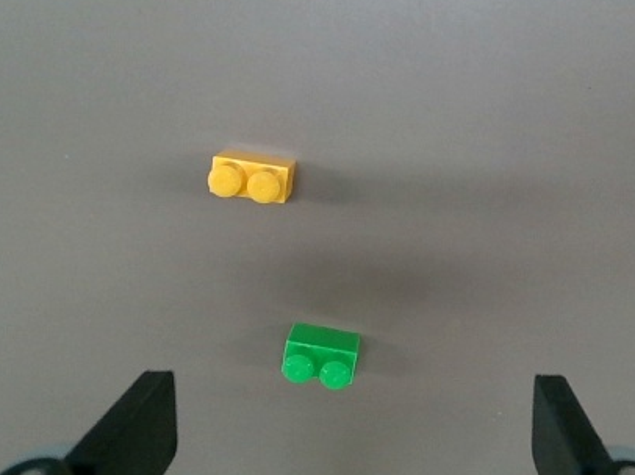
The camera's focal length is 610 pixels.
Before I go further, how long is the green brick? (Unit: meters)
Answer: approximately 0.062m
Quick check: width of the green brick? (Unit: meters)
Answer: approximately 0.042m
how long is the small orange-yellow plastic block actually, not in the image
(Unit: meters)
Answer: approximately 0.064m
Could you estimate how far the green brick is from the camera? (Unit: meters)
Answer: approximately 0.525m
